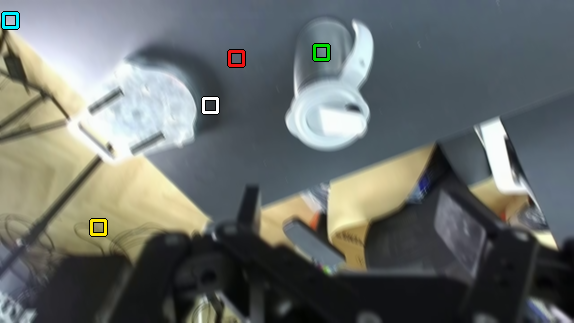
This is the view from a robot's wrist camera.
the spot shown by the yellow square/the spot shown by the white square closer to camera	The spot shown by the white square.
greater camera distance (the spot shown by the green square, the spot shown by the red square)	The spot shown by the red square.
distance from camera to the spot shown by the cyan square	0.574 m.
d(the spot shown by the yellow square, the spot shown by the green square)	2.192 m.
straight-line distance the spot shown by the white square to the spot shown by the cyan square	0.364 m.
